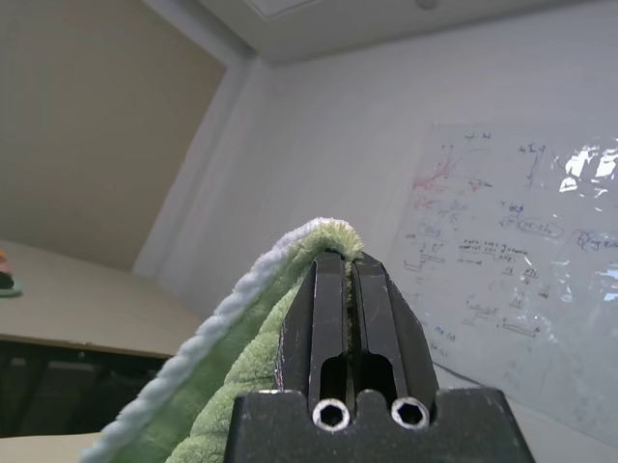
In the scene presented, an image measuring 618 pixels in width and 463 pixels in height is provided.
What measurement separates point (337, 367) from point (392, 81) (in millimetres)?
1900

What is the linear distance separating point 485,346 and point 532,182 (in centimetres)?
55.4

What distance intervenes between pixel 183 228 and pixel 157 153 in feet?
1.524

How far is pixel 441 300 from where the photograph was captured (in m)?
1.296

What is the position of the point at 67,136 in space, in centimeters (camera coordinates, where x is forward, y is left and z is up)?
(187.0, 117.5, 47.7)

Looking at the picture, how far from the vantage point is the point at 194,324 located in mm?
1677

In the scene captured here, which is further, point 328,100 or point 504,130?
point 328,100

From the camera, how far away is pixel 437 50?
1674 mm

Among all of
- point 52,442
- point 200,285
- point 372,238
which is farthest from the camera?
point 200,285

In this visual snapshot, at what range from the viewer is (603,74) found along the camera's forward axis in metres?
1.222

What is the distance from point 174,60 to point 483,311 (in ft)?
6.641

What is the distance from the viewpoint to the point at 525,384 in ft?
3.486

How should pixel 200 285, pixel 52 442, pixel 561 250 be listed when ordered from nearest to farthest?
pixel 52 442 → pixel 561 250 → pixel 200 285

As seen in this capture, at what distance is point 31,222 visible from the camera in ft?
6.028

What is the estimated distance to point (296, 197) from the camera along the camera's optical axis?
1934 mm

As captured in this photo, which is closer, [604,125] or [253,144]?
[604,125]

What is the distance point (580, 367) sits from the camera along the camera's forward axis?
999 mm

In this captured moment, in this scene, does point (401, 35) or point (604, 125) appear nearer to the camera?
point (604, 125)

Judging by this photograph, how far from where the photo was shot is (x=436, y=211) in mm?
1417

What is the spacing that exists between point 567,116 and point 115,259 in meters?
2.228

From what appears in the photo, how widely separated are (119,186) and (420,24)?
5.709ft

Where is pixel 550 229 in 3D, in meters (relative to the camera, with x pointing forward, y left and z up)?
(1.159, -0.754, 0.011)

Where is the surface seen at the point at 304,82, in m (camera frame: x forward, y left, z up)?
(2.204, -0.001, 0.871)
